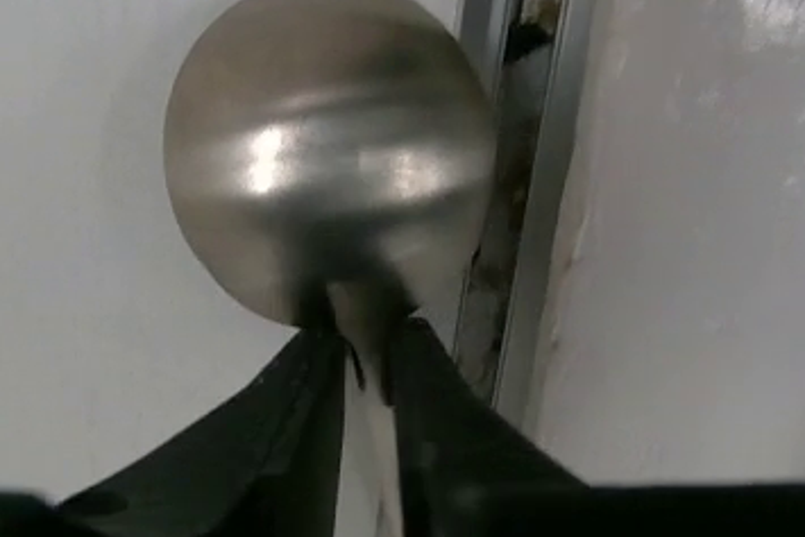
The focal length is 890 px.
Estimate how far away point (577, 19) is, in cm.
13.1
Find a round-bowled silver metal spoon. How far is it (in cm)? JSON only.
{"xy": [327, 162], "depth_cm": 12.4}
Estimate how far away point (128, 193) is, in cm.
14.3
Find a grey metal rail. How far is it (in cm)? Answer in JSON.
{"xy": [577, 26], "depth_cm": 13.2}
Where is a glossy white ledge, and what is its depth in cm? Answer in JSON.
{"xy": [799, 134], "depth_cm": 13.1}
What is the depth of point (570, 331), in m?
0.145
